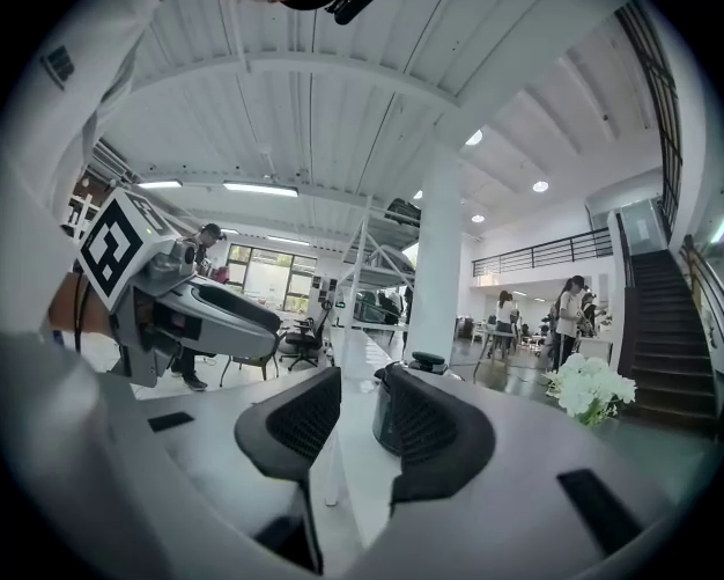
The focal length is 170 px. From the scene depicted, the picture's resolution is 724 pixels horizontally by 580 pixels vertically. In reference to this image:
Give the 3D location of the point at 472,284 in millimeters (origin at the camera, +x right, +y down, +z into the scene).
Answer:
(4640, -214, 6615)

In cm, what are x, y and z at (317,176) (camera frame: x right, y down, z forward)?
(-67.7, -169.9, 230.2)

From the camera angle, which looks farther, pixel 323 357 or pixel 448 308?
pixel 323 357

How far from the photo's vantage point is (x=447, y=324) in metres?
1.12

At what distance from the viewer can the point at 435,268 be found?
114.7 cm

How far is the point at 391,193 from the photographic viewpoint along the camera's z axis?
2.48 meters

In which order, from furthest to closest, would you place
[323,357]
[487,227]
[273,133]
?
[487,227], [323,357], [273,133]

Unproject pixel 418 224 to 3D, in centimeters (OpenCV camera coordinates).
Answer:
(48.5, -56.9, 141.1)

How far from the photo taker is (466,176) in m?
4.94

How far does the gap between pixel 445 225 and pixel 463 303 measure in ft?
20.98

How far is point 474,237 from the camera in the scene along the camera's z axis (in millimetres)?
6780

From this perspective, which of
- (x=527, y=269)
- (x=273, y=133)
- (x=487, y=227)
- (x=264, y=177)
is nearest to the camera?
(x=273, y=133)

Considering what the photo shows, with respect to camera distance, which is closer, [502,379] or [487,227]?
[502,379]

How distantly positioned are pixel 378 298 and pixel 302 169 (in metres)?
2.20

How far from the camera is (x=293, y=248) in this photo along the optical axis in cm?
508.9

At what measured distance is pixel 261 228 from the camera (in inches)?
161.93

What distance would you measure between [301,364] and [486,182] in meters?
7.91

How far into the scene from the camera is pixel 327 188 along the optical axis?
2559 mm

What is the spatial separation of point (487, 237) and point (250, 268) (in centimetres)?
909.2

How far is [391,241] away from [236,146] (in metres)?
2.47

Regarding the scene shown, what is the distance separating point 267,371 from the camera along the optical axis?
7.473 feet

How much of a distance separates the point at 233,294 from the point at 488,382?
3.06 metres

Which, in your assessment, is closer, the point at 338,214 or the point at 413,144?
the point at 413,144
